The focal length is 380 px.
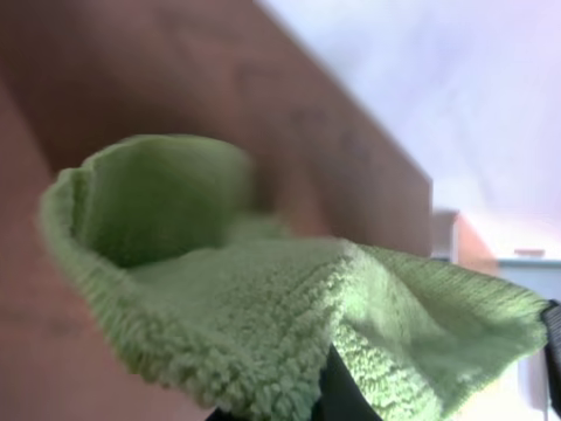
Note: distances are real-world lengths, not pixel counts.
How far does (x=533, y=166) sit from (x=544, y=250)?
4.581ft

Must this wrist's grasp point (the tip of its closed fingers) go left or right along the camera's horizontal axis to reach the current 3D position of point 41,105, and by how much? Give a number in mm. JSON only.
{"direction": "left", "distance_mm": 149}

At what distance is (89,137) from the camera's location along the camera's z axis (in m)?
0.261

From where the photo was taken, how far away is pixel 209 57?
0.357 meters

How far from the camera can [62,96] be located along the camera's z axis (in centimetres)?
24.7

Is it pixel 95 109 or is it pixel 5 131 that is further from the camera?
pixel 95 109

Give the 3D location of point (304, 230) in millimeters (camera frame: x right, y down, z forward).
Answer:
(31, 26, 492)

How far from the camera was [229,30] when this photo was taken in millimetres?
379

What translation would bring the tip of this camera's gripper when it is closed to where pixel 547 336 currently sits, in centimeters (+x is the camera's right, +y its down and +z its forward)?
(16.9, 4.7, 14.0)

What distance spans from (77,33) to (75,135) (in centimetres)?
6.9

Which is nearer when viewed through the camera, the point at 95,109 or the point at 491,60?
the point at 95,109

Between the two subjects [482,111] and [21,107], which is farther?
[482,111]

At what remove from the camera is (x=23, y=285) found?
0.226 metres

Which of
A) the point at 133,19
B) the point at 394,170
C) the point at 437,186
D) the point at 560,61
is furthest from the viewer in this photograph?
the point at 437,186

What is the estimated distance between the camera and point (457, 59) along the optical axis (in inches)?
20.43

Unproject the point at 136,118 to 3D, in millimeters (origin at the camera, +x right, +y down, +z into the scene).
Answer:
(-109, -70, 291)

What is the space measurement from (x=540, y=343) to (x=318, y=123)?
0.376m

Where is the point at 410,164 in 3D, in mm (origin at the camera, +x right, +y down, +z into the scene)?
(311, -110, 895)

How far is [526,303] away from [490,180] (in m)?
0.881

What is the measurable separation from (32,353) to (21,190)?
98 millimetres

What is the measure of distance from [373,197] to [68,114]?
0.546 m

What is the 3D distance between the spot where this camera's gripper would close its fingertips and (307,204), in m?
0.407

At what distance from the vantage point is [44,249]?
0.236m

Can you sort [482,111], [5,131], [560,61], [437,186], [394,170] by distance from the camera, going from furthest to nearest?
[437,186] > [394,170] > [482,111] > [560,61] > [5,131]

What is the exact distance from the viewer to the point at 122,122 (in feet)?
0.923

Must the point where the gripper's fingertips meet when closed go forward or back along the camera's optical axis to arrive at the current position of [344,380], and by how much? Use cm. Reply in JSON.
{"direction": "back", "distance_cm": 2.9}

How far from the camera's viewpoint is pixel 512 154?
83.5 cm
